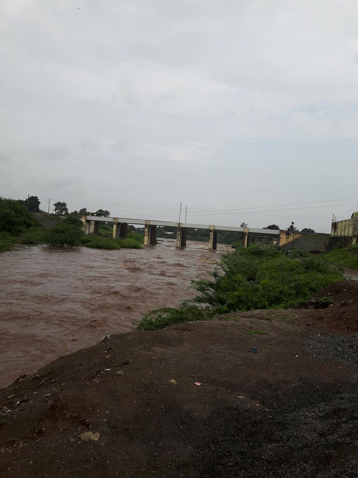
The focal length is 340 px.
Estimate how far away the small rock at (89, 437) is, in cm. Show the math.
Opposite edges: (79, 436), (99, 436)
Physical size ≈ 17.4 cm
Apparent size = 99 - 79 = 20 px
Distance = focal length * physical size / apparent size = 340 * 17.4 / 20 = 295.8 cm
